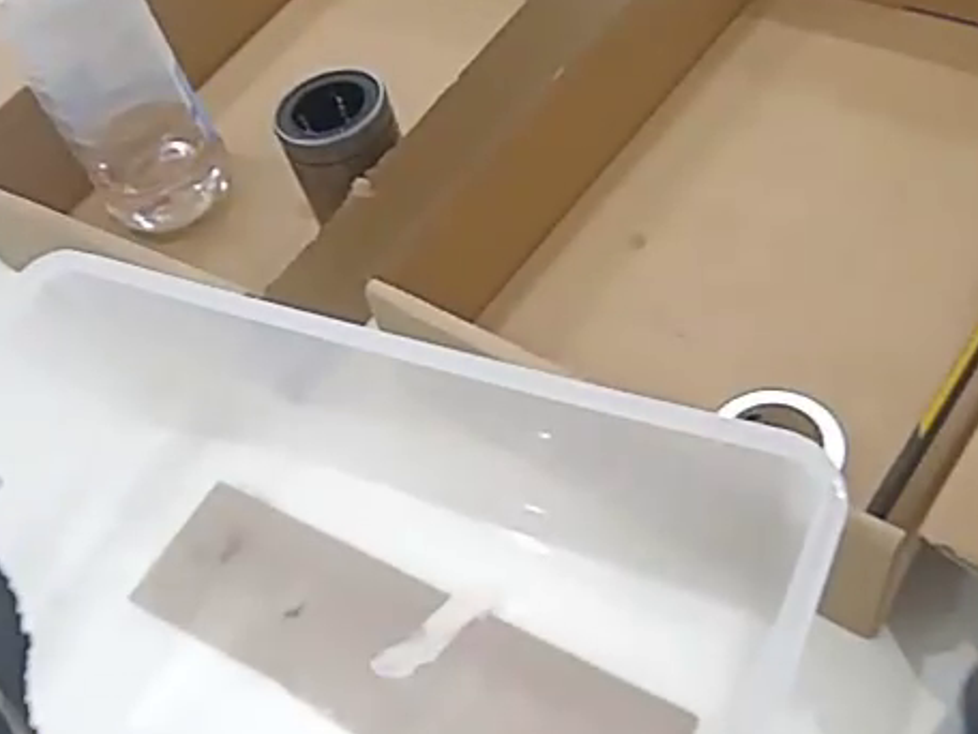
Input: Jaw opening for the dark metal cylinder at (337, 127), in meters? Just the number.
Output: 0.049
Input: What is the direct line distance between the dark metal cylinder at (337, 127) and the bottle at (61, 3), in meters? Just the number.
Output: 0.125
